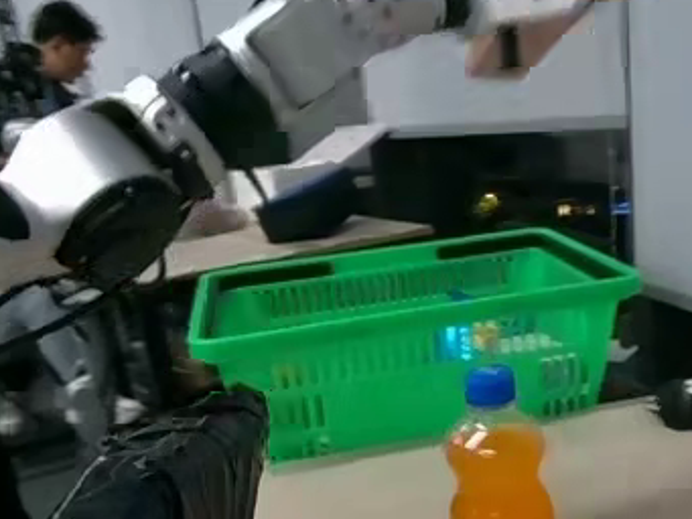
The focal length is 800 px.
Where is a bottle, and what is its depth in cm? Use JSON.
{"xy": [502, 511], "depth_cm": 41.5}
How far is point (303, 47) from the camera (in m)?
0.386
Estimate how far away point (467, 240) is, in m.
0.889
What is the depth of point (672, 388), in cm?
68.7
